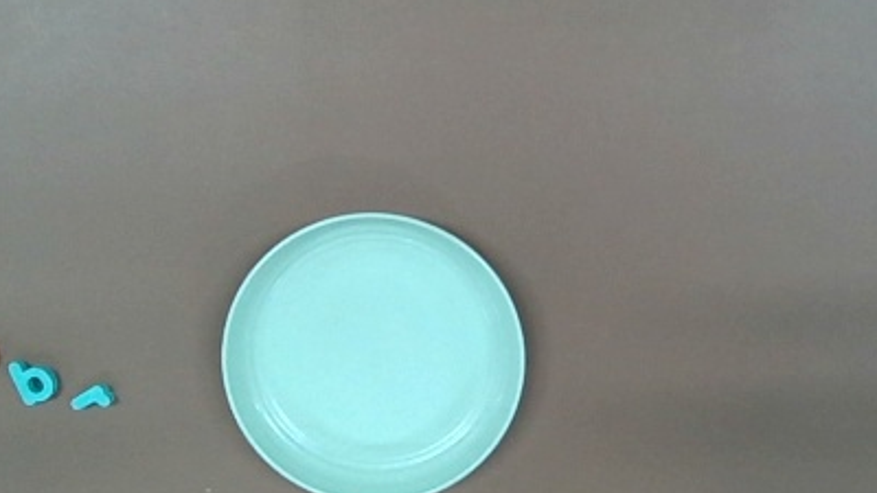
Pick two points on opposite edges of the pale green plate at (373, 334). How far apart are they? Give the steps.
Actual span: about 19.7 cm
Edge pixels: (222, 359), (522, 359)
Span in the image = 522 - 222 = 300 px
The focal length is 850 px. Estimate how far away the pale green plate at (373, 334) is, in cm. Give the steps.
Depth = focal length * actual span / span in the image = 850 * 19.7 / 300 = 55.8 cm
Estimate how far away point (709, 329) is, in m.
0.578
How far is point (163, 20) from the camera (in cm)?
54.8
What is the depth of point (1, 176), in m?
0.562
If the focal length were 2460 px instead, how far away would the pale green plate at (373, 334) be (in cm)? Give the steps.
Depth = focal length * actual span / span in the image = 2460 * 19.7 / 300 = 161.5 cm
